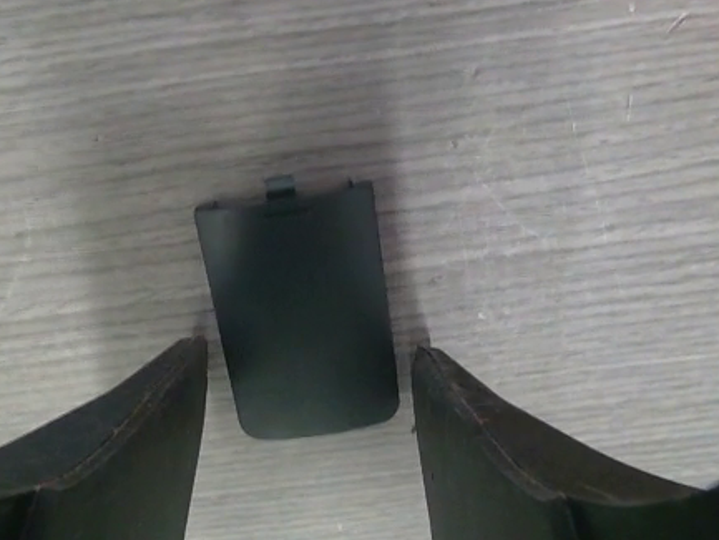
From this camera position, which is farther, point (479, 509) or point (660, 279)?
point (660, 279)

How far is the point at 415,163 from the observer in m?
0.14

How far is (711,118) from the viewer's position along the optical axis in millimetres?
141

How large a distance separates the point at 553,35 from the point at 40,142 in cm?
10.8

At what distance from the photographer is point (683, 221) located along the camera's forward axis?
0.15m

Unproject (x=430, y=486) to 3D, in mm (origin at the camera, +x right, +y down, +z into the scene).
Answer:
(13, 41, 123)

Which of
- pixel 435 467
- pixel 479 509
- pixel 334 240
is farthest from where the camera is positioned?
pixel 334 240

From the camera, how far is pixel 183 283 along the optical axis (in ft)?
0.47

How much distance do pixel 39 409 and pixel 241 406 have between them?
4.9 centimetres

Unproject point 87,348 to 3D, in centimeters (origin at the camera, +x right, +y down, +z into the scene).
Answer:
(-6.3, 1.8, 14.6)

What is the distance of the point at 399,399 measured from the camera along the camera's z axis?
0.508ft

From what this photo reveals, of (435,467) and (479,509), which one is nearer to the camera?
(479,509)

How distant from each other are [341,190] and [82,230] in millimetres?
57

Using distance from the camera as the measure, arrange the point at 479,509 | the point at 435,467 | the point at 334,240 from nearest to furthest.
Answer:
the point at 479,509 < the point at 435,467 < the point at 334,240

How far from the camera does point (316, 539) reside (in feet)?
0.54

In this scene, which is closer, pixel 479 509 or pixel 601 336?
pixel 479 509

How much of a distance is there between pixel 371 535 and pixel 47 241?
107mm

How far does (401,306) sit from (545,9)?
0.07 meters

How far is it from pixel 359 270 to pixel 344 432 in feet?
0.14

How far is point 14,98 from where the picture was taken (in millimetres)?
130

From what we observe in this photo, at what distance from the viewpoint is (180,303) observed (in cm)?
14.5

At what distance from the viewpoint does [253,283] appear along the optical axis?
0.14 meters

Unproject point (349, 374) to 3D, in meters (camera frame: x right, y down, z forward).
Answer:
(-0.002, 0.024, 0.148)
